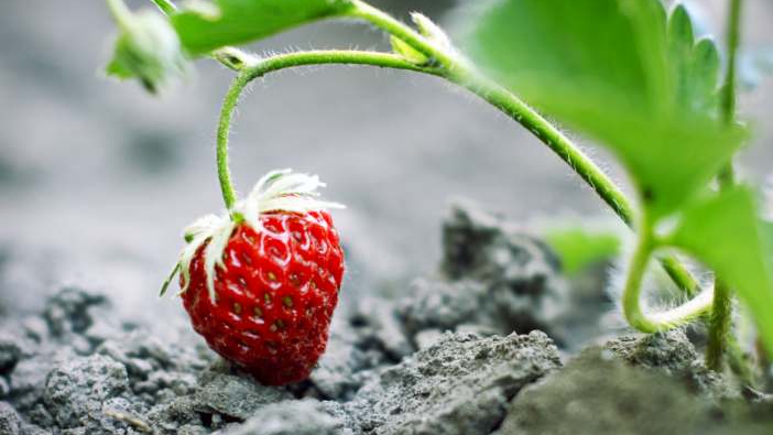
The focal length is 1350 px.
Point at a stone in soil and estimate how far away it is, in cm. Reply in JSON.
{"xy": [488, 282], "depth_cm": 27.6}
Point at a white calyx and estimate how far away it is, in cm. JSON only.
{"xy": [247, 214], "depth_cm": 21.3}
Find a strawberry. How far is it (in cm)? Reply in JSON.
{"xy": [267, 278], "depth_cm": 21.4}
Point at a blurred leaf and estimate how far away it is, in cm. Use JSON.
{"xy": [610, 69], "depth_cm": 17.1}
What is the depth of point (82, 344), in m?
0.262
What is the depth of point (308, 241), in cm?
21.9
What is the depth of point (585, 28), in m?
0.172
